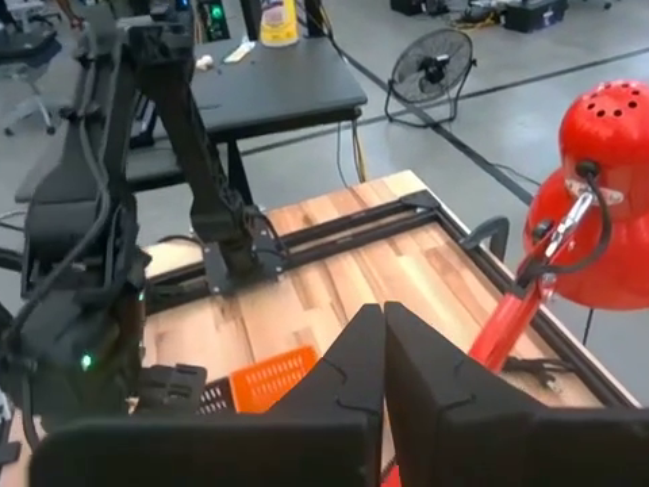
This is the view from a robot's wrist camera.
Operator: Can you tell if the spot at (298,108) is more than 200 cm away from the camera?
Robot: No.
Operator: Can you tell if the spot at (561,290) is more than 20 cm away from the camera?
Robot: Yes.
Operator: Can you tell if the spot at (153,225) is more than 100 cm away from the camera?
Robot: Yes.
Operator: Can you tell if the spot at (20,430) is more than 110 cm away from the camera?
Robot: No.
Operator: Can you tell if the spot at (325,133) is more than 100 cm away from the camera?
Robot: Yes.
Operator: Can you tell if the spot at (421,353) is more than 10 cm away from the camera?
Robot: No.
